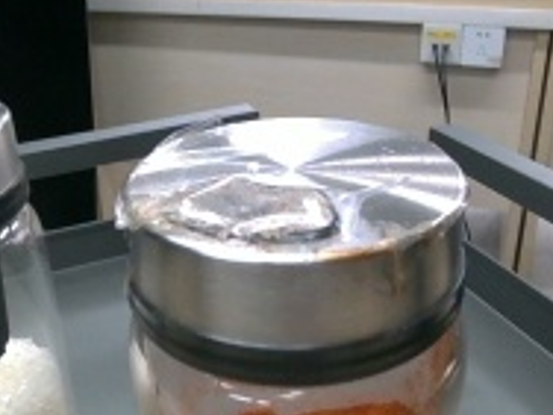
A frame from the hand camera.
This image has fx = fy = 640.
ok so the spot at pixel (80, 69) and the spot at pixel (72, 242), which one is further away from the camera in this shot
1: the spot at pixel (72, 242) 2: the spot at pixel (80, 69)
2

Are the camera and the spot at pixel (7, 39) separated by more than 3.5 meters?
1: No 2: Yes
1

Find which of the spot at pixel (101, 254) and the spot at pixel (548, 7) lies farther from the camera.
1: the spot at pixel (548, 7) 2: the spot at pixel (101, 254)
1

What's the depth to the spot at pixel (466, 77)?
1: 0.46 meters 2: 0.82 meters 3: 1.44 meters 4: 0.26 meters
3

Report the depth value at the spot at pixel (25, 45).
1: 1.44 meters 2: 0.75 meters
1

